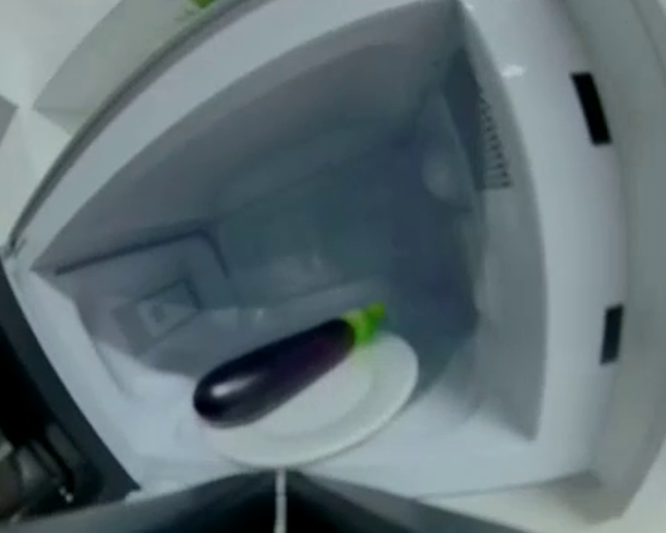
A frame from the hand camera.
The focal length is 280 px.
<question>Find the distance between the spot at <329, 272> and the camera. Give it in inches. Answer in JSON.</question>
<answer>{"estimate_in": 15.4}</answer>
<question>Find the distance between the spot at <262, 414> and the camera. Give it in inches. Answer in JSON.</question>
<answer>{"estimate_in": 7.0}</answer>
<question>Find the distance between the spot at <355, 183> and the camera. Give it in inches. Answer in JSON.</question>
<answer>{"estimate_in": 14.0}</answer>
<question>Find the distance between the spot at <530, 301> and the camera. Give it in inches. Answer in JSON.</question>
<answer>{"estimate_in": 4.0}</answer>
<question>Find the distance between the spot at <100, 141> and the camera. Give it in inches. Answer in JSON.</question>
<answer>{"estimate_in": 4.1}</answer>
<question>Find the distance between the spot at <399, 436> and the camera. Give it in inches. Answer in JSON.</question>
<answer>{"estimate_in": 5.5}</answer>
